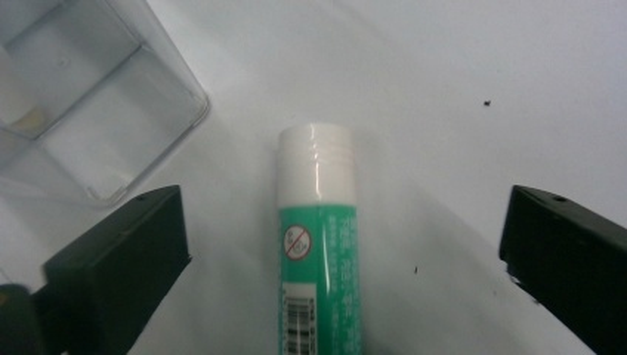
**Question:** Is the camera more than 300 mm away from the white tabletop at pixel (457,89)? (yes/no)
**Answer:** no

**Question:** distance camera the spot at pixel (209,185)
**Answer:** approximately 12.0 cm

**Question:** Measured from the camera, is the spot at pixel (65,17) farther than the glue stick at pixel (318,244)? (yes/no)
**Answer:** yes

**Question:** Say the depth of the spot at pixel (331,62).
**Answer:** approximately 13.2 cm

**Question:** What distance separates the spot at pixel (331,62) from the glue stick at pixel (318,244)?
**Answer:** approximately 7.8 cm

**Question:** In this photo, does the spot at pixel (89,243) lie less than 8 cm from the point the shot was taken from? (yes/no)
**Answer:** yes

